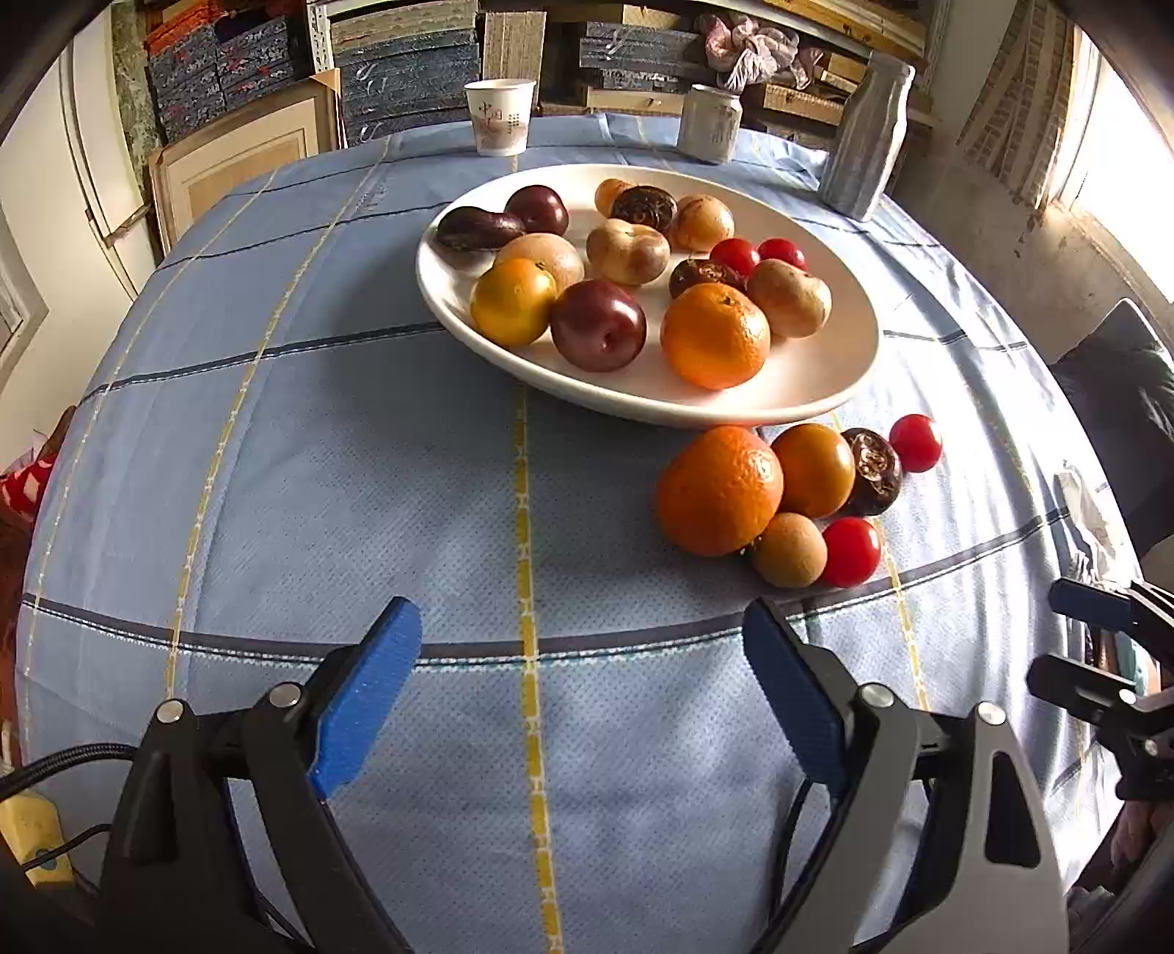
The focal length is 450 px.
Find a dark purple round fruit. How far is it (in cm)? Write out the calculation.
Position in the image: (596, 323)
Edge pixels: (550, 325), (646, 325)
Span in the image = 646 − 550 = 96 px
Physical span ≈ 3.8 cm
Distance from the camera = focal length × physical span / span in the image = 450 × 3.8 / 96 = 17.8 cm
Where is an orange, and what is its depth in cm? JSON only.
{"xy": [719, 492], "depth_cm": 13.4}
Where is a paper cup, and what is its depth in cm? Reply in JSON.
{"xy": [499, 104], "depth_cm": 31.7}
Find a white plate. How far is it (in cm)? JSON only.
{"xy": [808, 376], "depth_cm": 20.0}
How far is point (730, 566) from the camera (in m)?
0.16
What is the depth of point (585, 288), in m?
0.17
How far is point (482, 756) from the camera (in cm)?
12.4
